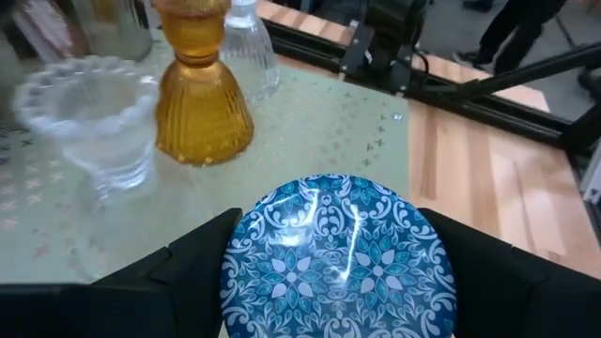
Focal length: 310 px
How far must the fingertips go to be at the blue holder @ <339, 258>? 25 mm.
